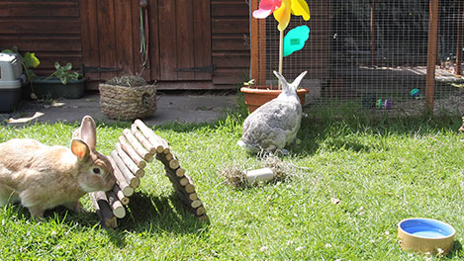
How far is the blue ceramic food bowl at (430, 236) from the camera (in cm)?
288.3
